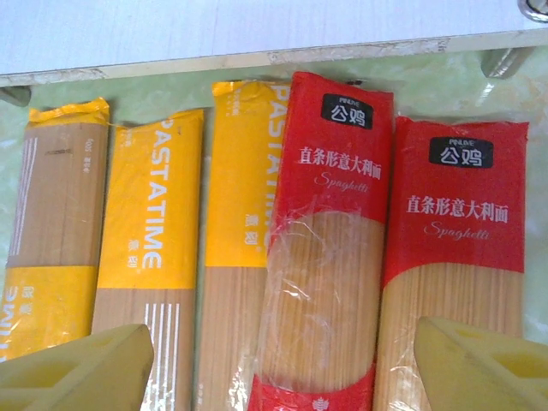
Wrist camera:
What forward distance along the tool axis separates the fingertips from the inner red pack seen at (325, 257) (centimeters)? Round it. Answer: about 11 cm
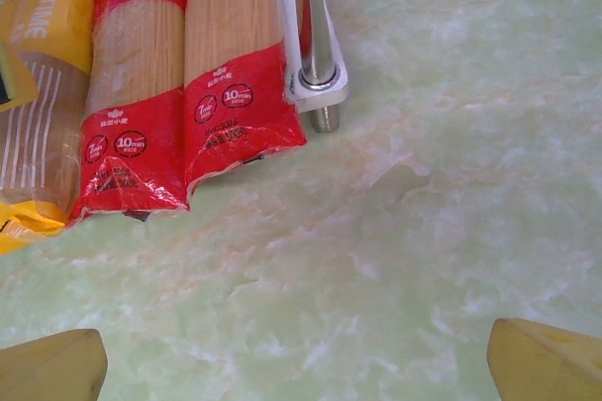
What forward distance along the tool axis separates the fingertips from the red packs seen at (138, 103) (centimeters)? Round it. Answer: about 20 cm
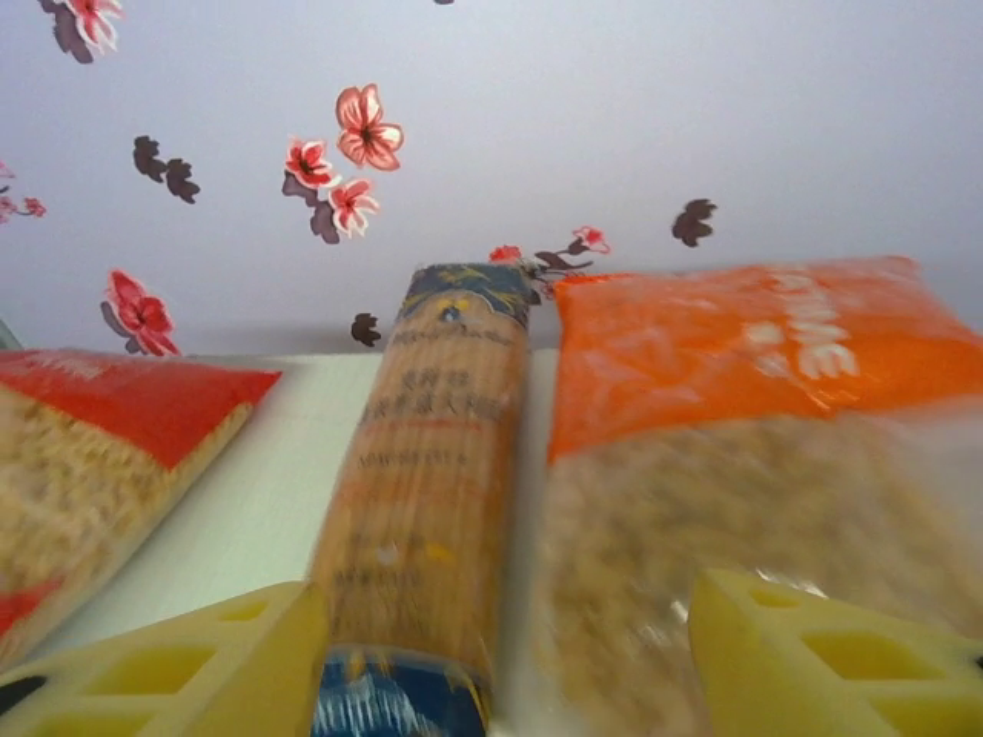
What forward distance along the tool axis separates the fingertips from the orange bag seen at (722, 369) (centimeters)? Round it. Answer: about 14 cm
